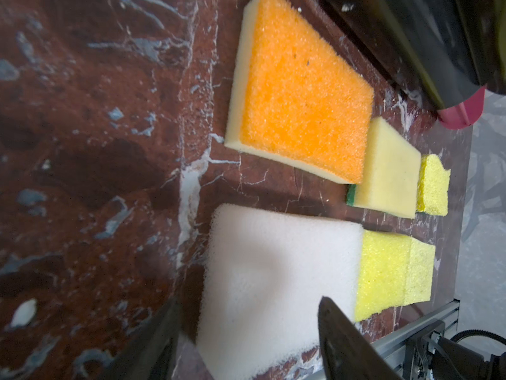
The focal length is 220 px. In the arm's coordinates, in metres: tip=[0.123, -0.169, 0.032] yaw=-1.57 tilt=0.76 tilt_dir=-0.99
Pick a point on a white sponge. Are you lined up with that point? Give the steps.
White sponge: at (274, 272)
Going straight down, the gripper lands at: (239, 302)
Gap right in the image ≈ 0.020 m
Gap up in the image ≈ 0.008 m
Image right, in the arm's axes = (cos(yaw), sin(yaw)) = (cos(-1.57), sin(-1.57)) = (0.001, -1.000)
Image up, in the arm's axes = (-sin(yaw), cos(yaw)) = (1.000, 0.001)
Move = gap right · image right + gap up · image up = 0.020 · (0.001, -1.000) + 0.008 · (1.000, 0.001) = (0.008, -0.020) m
New position = tip + move = (0.123, -0.169) + (0.008, -0.020) = (0.131, -0.189) m
Distance to move = √(0.008² + (-0.020)²) = 0.022 m
Lined up (within 0.02 m)? 0.022 ≥ 0.02, so no
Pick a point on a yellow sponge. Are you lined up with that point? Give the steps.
Yellow sponge: at (383, 272)
Going straight down, the gripper lands at: (239, 302)
Gap right in the image ≈ 0.168 m
Gap up in the image ≈ -0.036 m (as if seen from straight overhead; perspective puts the point's pixel above the landing spot)
Image right, in the arm's axes = (cos(yaw), sin(yaw)) = (cos(-1.57), sin(-1.57)) = (0.001, -1.000)
Image up, in the arm's axes = (-sin(yaw), cos(yaw)) = (1.000, 0.001)
Move = gap right · image right + gap up · image up = 0.168 · (0.001, -1.000) + (-0.036) · (1.000, 0.001) = (-0.036, -0.168) m
New position = tip + move = (0.123, -0.169) + (-0.036, -0.168) = (0.087, -0.337) m
Distance to move = √((-0.036)² + (-0.168)²) = 0.172 m
Lined up (within 0.02 m)? 0.172 ≥ 0.02, so no
